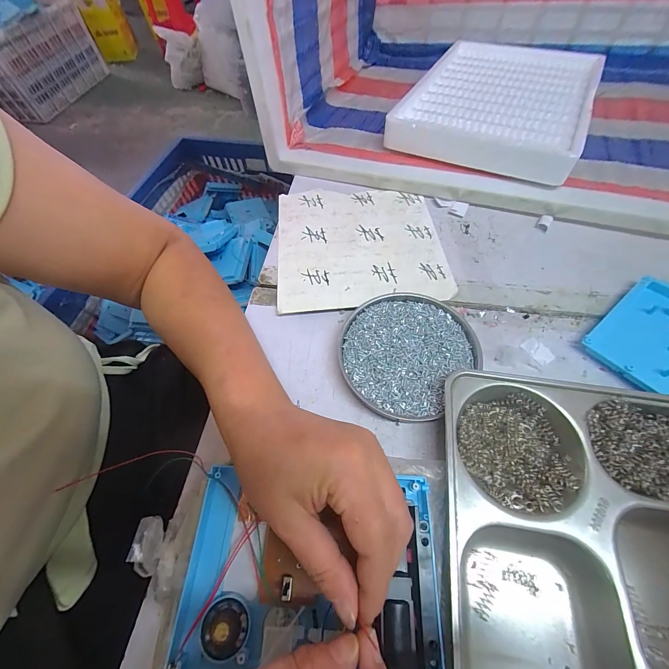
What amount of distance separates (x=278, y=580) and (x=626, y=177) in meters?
0.604

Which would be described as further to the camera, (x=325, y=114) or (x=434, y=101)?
(x=325, y=114)

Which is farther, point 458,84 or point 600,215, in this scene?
point 458,84

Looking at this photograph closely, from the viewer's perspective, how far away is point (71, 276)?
234mm

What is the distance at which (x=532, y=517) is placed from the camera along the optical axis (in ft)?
0.723

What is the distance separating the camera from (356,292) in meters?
0.357

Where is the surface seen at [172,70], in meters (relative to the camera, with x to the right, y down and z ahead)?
(-1.102, -1.798, 2.086)

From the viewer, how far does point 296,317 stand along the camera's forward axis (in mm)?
357

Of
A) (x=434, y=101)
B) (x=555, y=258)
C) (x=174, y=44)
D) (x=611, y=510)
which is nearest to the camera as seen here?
(x=611, y=510)

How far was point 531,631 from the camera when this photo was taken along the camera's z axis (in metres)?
0.212

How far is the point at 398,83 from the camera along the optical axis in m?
0.619

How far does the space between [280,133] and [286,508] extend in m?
0.502

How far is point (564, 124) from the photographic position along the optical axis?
0.432 m

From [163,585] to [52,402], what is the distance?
144 millimetres

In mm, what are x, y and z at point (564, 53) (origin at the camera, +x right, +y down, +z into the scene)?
(406, -496, 541)

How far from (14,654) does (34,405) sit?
221 mm

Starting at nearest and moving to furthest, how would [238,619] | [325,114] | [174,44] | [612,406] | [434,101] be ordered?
1. [238,619]
2. [612,406]
3. [434,101]
4. [325,114]
5. [174,44]

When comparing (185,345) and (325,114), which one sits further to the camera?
(325,114)

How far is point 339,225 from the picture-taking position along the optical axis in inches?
16.64

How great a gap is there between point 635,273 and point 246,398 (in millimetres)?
448

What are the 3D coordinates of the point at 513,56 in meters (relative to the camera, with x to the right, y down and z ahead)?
(0.325, -0.506, 0.556)

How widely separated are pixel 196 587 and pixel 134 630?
2.96 inches

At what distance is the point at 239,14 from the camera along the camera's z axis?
0.338 m
